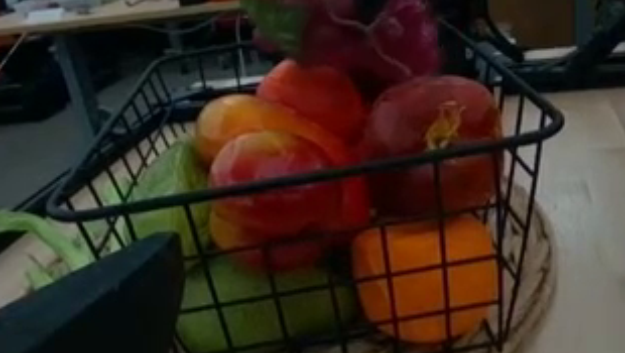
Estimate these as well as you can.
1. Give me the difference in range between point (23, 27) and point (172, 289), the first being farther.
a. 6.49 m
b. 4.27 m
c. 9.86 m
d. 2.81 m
d.
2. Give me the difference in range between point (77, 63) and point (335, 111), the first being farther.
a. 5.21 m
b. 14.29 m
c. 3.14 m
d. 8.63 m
c.
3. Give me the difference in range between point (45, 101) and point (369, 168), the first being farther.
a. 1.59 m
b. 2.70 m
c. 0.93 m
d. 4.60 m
d.
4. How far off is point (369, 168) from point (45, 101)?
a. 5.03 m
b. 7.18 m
a.
